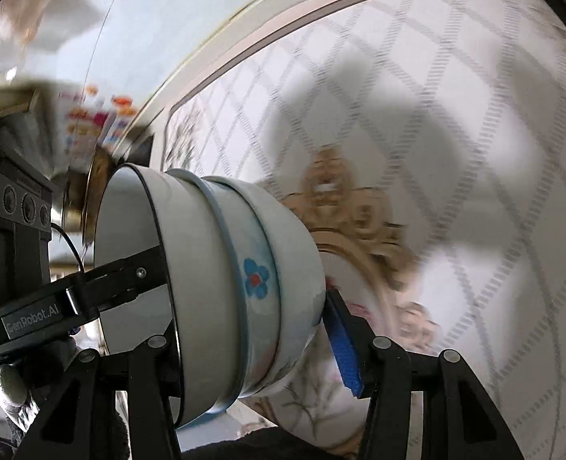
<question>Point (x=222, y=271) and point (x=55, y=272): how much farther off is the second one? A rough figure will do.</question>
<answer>About 76 centimetres.</answer>
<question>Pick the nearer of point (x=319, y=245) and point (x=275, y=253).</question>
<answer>Point (x=275, y=253) is closest.</answer>
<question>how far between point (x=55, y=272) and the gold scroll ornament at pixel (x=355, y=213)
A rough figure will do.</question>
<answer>Around 136 centimetres.</answer>
